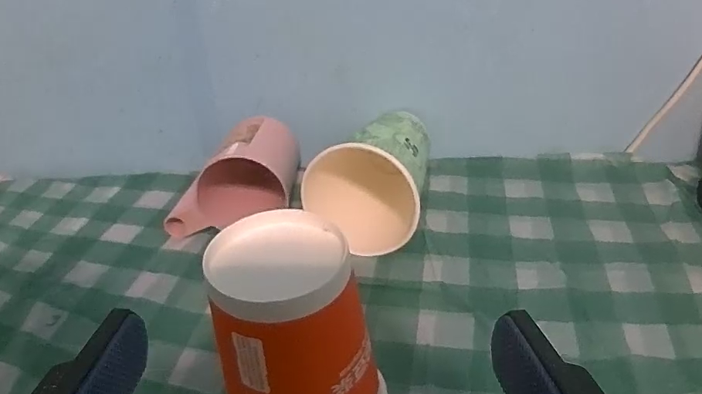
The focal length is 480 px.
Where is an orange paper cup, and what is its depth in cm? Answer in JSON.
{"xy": [298, 353], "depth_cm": 17.2}
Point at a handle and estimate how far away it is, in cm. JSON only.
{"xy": [188, 213], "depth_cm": 37.4}
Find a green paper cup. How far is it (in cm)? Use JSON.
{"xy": [367, 183], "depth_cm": 38.5}
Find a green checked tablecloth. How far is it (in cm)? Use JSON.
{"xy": [534, 245], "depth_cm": 33.1}
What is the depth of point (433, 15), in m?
0.379
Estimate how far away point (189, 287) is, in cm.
33.0
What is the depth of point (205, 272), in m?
0.175
